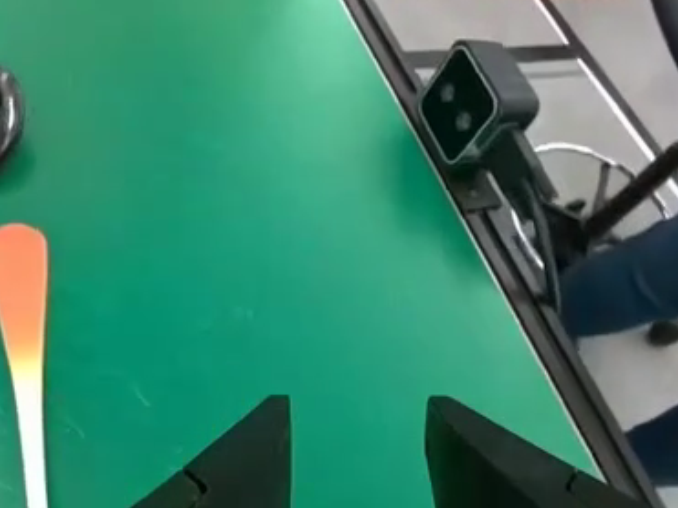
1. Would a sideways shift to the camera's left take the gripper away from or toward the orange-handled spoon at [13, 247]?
Toward.
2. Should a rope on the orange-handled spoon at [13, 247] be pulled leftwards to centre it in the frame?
No.
